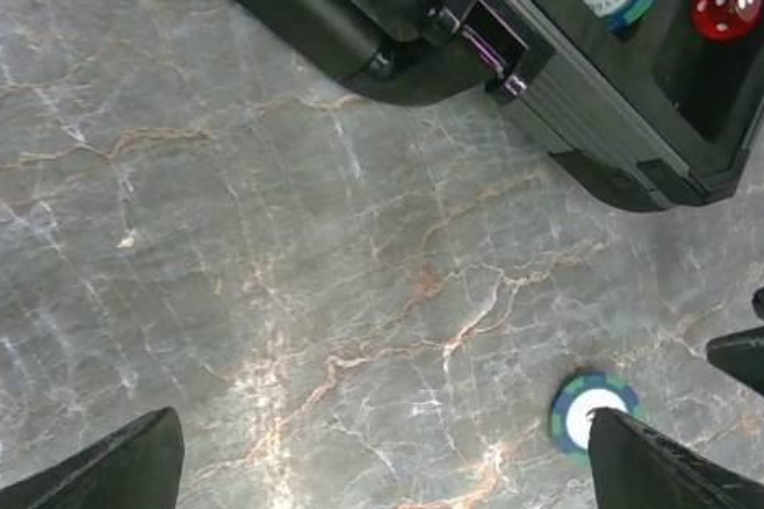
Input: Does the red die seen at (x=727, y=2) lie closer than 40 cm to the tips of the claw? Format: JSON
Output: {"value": true}
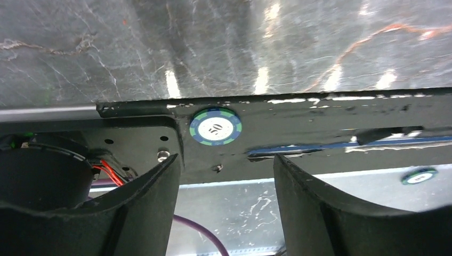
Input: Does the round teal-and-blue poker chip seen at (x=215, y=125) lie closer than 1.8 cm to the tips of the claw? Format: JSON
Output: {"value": false}
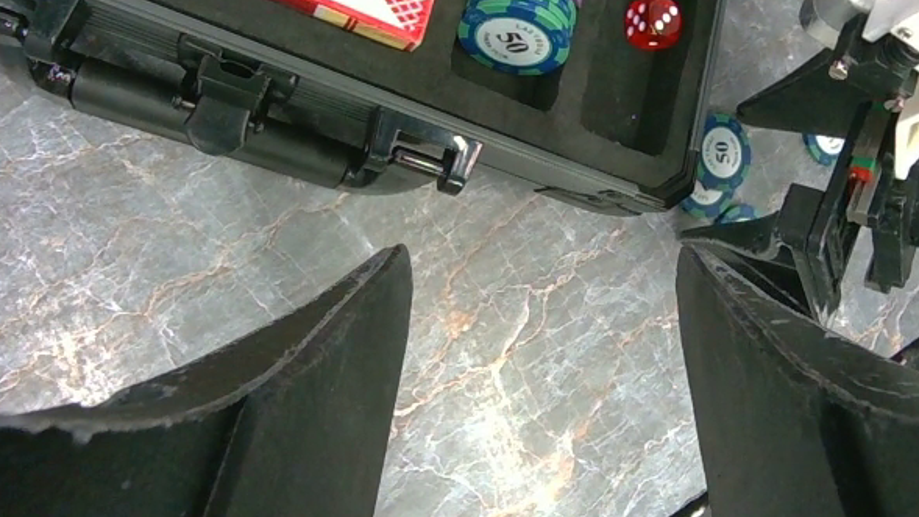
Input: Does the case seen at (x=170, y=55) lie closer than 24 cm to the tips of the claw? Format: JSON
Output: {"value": true}
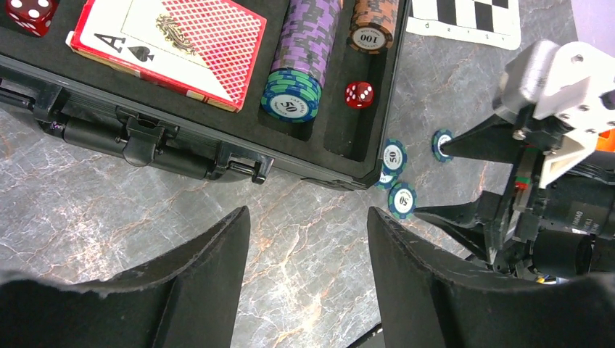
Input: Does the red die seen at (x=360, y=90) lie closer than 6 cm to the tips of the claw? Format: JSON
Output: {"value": false}
